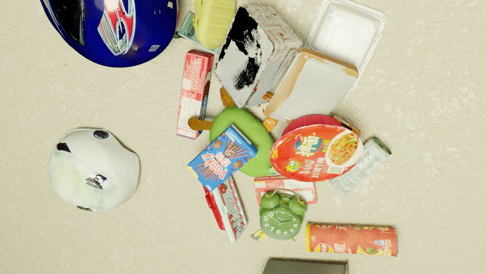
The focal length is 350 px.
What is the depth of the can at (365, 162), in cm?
80.2
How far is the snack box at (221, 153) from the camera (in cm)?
78.9
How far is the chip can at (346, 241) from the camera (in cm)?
87.1
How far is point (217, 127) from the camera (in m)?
0.782
